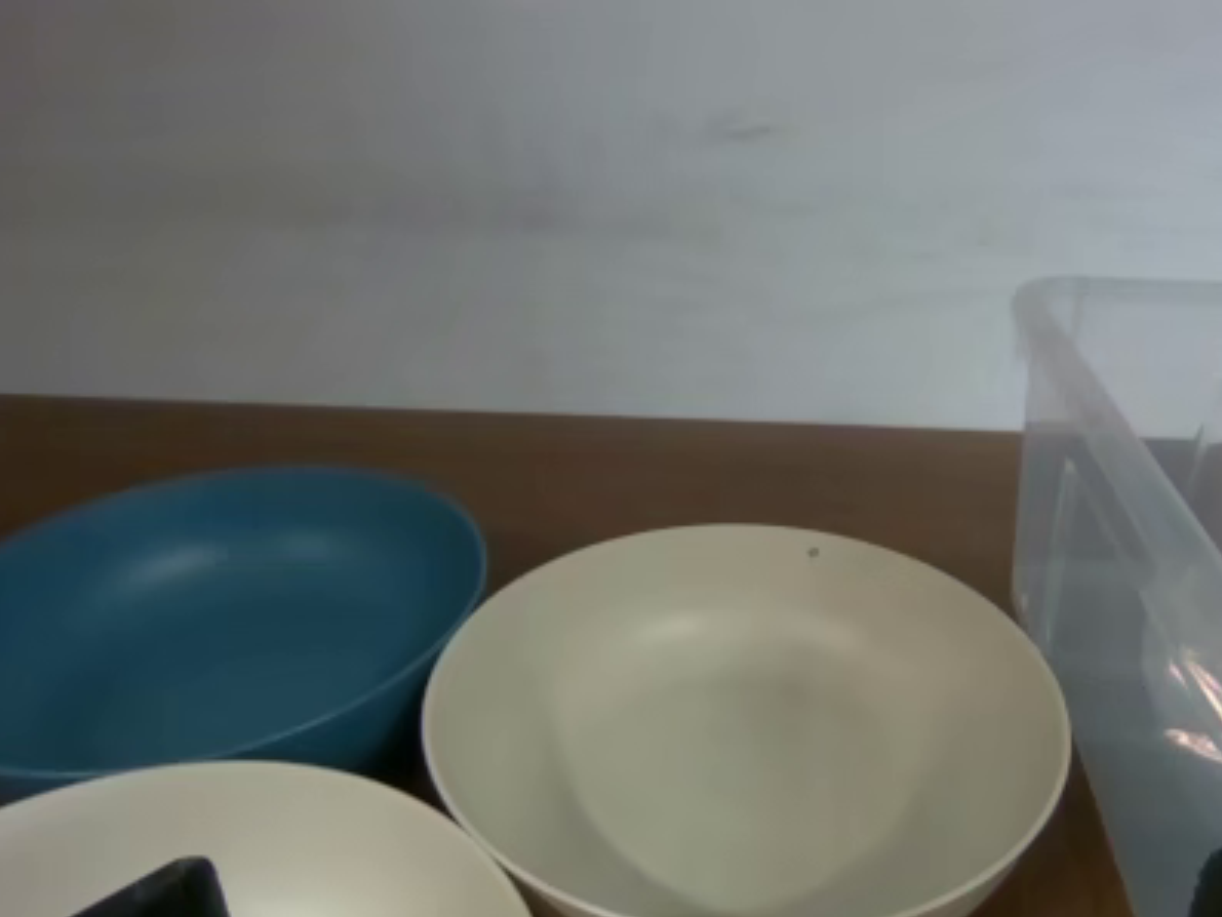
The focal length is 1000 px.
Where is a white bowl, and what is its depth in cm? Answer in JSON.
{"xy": [743, 724], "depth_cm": 37.1}
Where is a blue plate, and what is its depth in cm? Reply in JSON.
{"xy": [217, 616], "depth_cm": 42.6}
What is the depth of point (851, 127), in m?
0.539
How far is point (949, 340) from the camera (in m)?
0.592
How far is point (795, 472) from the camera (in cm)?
56.5
